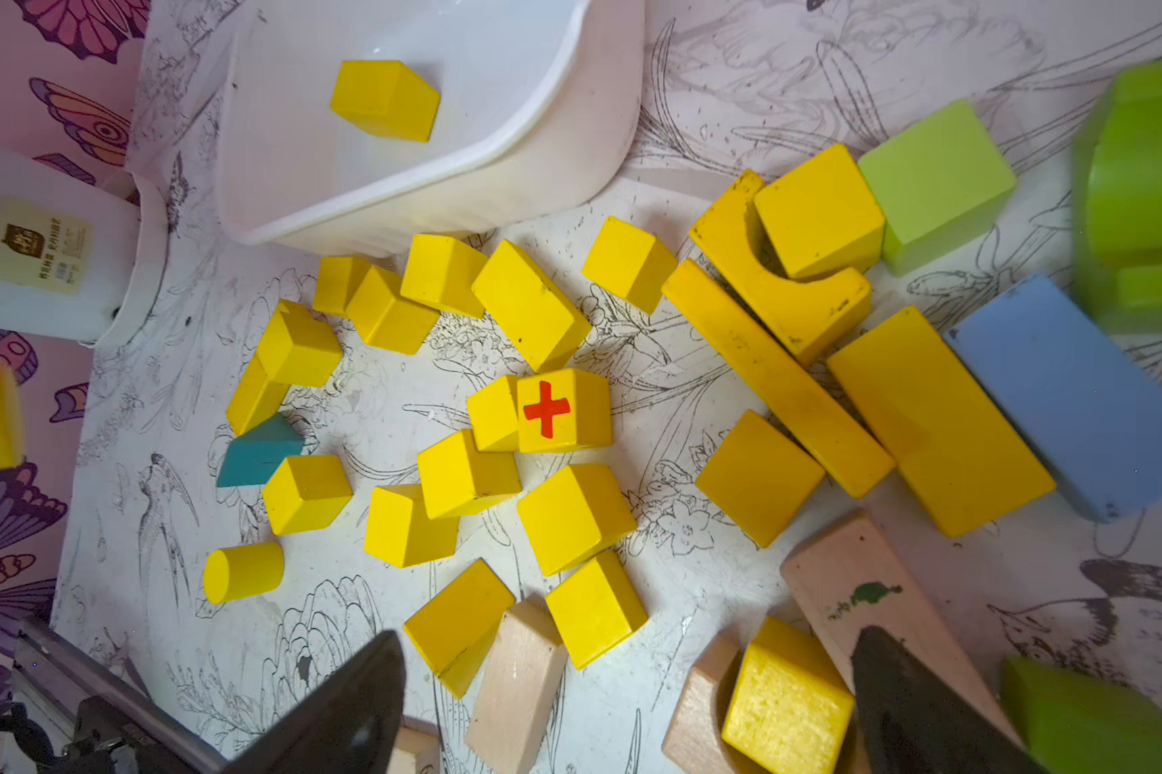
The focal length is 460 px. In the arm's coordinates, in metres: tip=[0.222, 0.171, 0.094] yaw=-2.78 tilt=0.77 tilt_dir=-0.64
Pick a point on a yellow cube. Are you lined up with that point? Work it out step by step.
Yellow cube: pixel (794, 702)
Spot straight below the gripper: (737, 579)
Offset right in the picture ≈ 0.023 m
Offset up in the picture ≈ -0.025 m
Picture right, in the arm's axes = (cos(yaw), sin(yaw)) = (cos(-2.78), sin(-2.78)) = (-0.935, -0.354)
Picture up, in the arm's axes = (-sin(yaw), cos(yaw)) = (0.354, -0.935)
Move = offset right × picture right + offset up × picture up = 0.023 × (-0.935, -0.354) + (-0.025) × (0.354, -0.935) = (-0.030, 0.015) m
New position = tip + move = (0.222, 0.171) + (-0.030, 0.015) = (0.192, 0.186) m
Distance to move = √((-0.030)² + 0.015²) = 0.034 m
Lined up (within 0.02 m)? 0.034 ≥ 0.02, so no
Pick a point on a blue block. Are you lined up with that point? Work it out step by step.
Blue block: pixel (1123, 449)
Spot straight below the gripper: (737, 579)
Offset right in the picture ≈ 0.105 m
Offset up in the picture ≈ 0.043 m
Picture right, in the arm's axes = (cos(yaw), sin(yaw)) = (cos(-2.78), sin(-2.78)) = (-0.935, -0.354)
Picture up, in the arm's axes = (-sin(yaw), cos(yaw)) = (0.354, -0.935)
Move = offset right × picture right + offset up × picture up = 0.105 × (-0.935, -0.354) + 0.043 × (0.354, -0.935) = (-0.083, -0.077) m
New position = tip + move = (0.222, 0.171) + (-0.083, -0.077) = (0.139, 0.094) m
Distance to move = √((-0.083)² + (-0.077)²) = 0.113 m
Lined up (within 0.02 m)? 0.113 ≥ 0.02, so no
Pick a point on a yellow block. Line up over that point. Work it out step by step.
Yellow block: pixel (970, 468)
Spot straight below the gripper: (737, 579)
Offset right in the picture ≈ 0.072 m
Offset up in the picture ≈ 0.038 m
Picture right, in the arm's axes = (cos(yaw), sin(yaw)) = (cos(-2.78), sin(-2.78)) = (-0.935, -0.354)
Picture up, in the arm's axes = (-sin(yaw), cos(yaw)) = (0.354, -0.935)
Move = offset right × picture right + offset up × picture up = 0.072 × (-0.935, -0.354) + 0.038 × (0.354, -0.935) = (-0.054, -0.061) m
New position = tip + move = (0.222, 0.171) + (-0.054, -0.061) = (0.168, 0.110) m
Distance to move = √((-0.054)² + (-0.061)²) = 0.081 m
Lined up already (within 0.02 m)? 0.081 ≥ 0.02, so no
